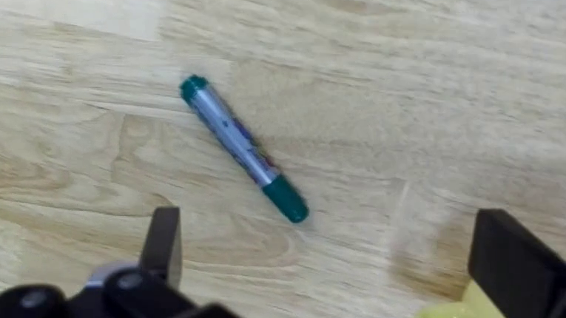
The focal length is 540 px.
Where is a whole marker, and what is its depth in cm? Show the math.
Position in the image: (237, 146)
Opposite edges: (185, 78), (304, 220)
Size in pixels = sqrt((304 - 185)**2 + (220 - 78)**2) = 185 px
Real size ~ 11.9 cm
Distance from the camera = focal length * real size / size in pixels = 540 * 11.9 / 185 = 34.7 cm
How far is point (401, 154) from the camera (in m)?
0.347
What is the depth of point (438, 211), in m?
0.350
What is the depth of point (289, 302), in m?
0.382
